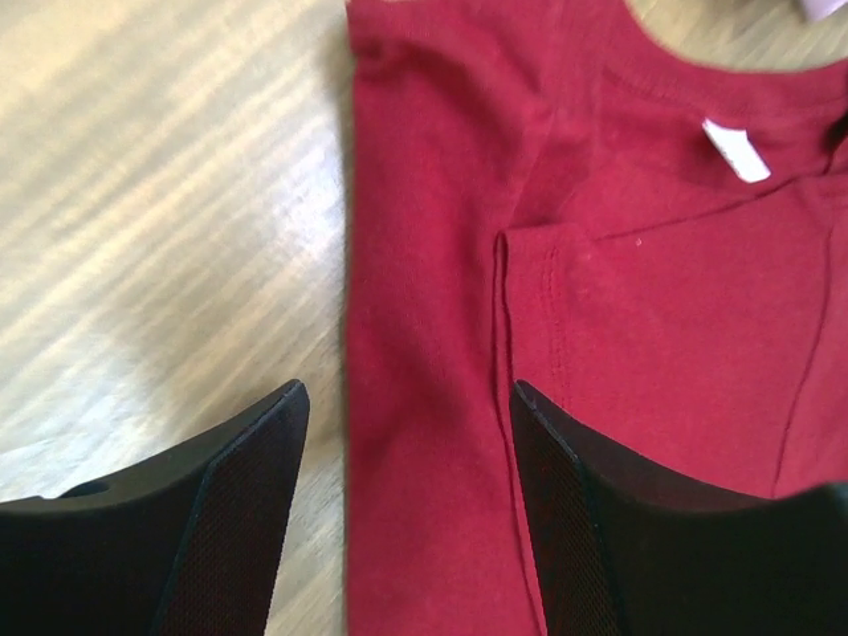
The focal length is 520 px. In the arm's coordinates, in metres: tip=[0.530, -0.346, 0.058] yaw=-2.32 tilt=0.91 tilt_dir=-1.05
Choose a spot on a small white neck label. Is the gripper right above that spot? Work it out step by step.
Small white neck label: pixel (732, 142)
Going straight down, the gripper lands at: (384, 381)
Error right in the image ≈ 0.148 m
Error up in the image ≈ 0.092 m
Image right, in the arm's axes = (cos(yaw), sin(yaw)) = (cos(-2.32), sin(-2.32)) = (-0.681, -0.732)
Image up, in the arm's axes = (-sin(yaw), cos(yaw)) = (0.732, -0.681)
Move = error right × image right + error up × image up = 0.148 × (-0.681, -0.732) + 0.092 × (0.732, -0.681) = (-0.033, -0.171) m
Goal = tip + move = (0.530, -0.346) + (-0.033, -0.171) = (0.497, -0.517) m
Distance to move = √((-0.033)² + (-0.171)²) = 0.174 m
Lined up (within 0.02 m)? 0.174 ≥ 0.02, so no
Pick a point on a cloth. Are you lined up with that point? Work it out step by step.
Cloth: pixel (558, 235)
Going straight down, the gripper lands at: (384, 381)
Error right in the image ≈ 0.065 m
Error up in the image ≈ 0.051 m
Image right, in the arm's axes = (cos(yaw), sin(yaw)) = (cos(-2.32), sin(-2.32)) = (-0.681, -0.732)
Image up, in the arm's axes = (-sin(yaw), cos(yaw)) = (0.732, -0.681)
Move = error right × image right + error up × image up = 0.065 × (-0.681, -0.732) + 0.051 × (0.732, -0.681) = (-0.007, -0.082) m
Goal = tip + move = (0.530, -0.346) + (-0.007, -0.082) = (0.523, -0.428) m
Distance to move = √((-0.007)² + (-0.082)²) = 0.082 m
Lined up (within 0.02 m)? 0.082 ≥ 0.02, so no
